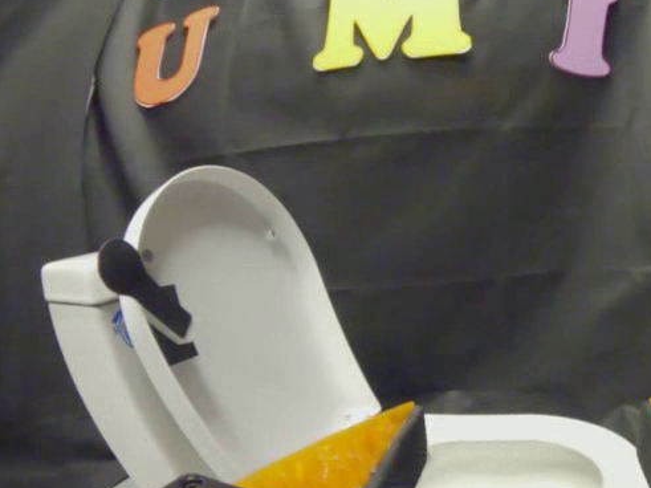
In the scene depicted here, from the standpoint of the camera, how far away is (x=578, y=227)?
34.80 inches

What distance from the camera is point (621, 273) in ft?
2.768

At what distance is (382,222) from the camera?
1080 mm

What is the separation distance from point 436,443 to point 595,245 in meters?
0.694

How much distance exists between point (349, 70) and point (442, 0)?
31.2 cm

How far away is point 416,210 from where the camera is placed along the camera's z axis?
1.039 m

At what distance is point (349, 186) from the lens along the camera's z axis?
1095 mm

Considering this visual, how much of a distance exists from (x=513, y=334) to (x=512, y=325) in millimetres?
31

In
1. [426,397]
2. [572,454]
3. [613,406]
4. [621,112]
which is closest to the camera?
[572,454]

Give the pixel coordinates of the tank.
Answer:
(78, 284)

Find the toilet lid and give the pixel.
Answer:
(245,316)

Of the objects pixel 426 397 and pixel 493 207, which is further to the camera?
pixel 426 397

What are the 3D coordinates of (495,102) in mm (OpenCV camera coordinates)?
(376, -390, 908)

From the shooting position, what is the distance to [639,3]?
2.249 ft

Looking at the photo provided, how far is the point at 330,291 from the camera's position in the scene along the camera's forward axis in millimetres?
1180

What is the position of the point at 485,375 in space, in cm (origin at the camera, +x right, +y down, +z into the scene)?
(41.1, 41.8, 105.9)

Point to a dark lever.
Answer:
(138, 279)

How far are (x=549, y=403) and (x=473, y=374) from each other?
23.5 centimetres

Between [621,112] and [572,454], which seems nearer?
[572,454]

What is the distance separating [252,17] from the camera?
1147 mm
